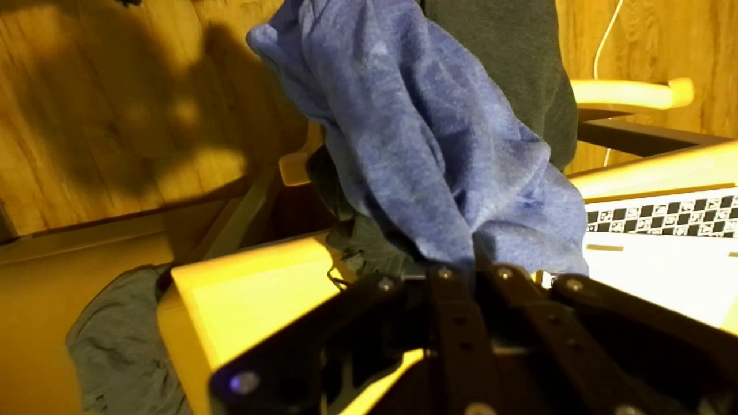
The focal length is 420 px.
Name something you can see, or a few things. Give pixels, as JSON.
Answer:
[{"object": "t-shirt", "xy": [416, 131]}]

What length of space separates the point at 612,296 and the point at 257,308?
538 mm

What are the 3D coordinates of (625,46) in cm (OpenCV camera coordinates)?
(78.5, -50.2, 131.1)

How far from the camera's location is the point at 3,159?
122.8 cm

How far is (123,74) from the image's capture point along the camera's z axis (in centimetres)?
119.7

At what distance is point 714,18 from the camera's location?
4.342 ft

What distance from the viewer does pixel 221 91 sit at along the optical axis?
1238 millimetres

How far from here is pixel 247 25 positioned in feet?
3.912

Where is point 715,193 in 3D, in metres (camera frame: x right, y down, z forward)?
(0.492, -0.021, 0.607)

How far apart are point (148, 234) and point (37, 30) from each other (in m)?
0.672

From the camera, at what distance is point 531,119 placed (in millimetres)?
367

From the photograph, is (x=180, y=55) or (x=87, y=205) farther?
(x=87, y=205)

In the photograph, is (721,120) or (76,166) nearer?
(76,166)

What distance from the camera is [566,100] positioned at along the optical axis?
1.346ft

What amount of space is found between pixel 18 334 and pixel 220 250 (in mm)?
591

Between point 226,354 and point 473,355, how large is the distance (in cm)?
60.1

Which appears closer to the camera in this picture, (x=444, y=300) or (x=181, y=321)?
(x=444, y=300)

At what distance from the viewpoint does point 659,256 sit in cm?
62.9
